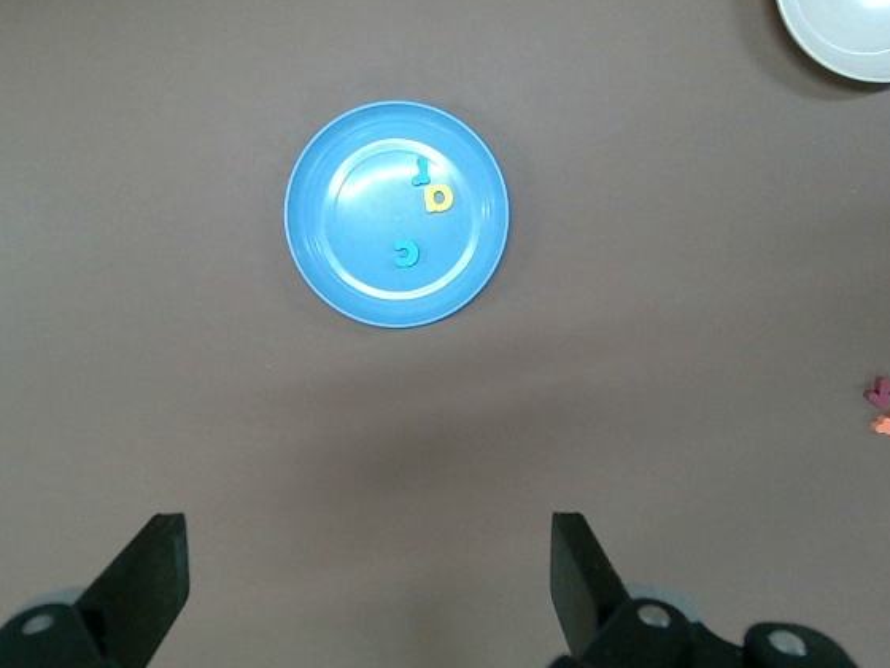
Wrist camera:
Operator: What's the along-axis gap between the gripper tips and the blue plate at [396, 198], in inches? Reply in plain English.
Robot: Projected onto the approach axis, the distance from the fingertips to the blue plate comes to 16.0 inches.
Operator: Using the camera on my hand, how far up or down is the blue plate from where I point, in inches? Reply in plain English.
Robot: In the wrist view, the vertical jog that puts the tool tip in line with the blue plate is 4.5 inches up.
